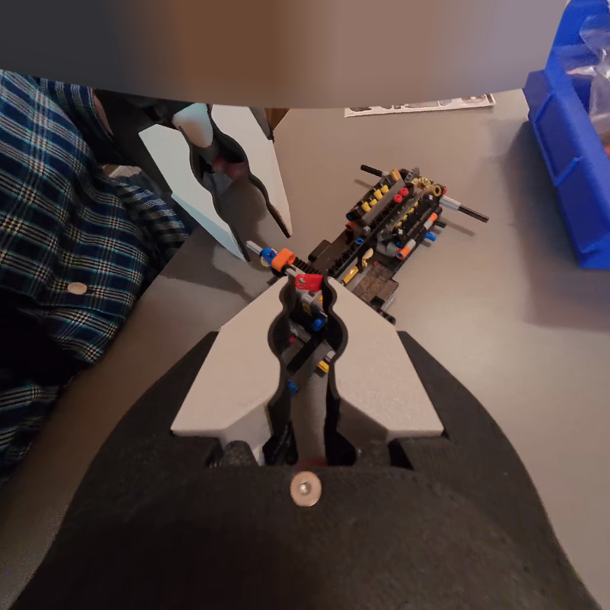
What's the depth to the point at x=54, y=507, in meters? 0.168 m
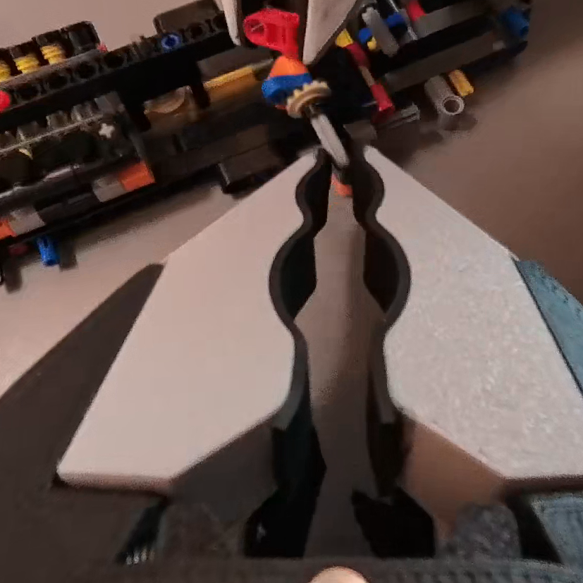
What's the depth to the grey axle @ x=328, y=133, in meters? 0.140 m
